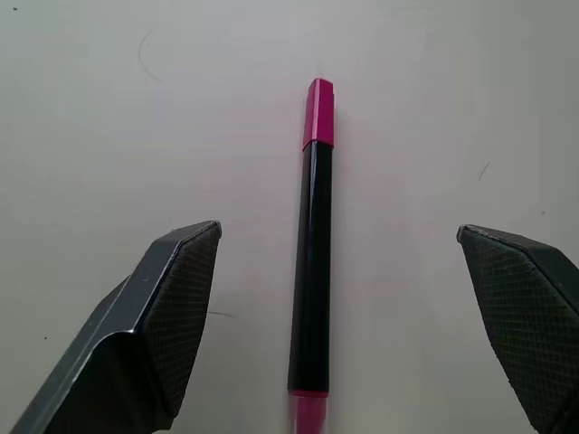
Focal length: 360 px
If I'm looking through this camera, how far away is the marker at <312, 271>? Round it.
12 centimetres.
Let me know the depth of pixel <326, 175>. Round it.
13 centimetres.
How much further away from here is pixel <292, 119> than pixel <128, 297>? Round it.
9 centimetres.
Would you say pixel <317, 298> lies more than 9 centimetres from where the camera is? (yes/no)
Yes.
Along the viewing direction, how far away is pixel <346, 184>? Round it.
14 centimetres.
the camera and pixel <267, 346> less than 15 centimetres apart? (yes/no)
Yes.
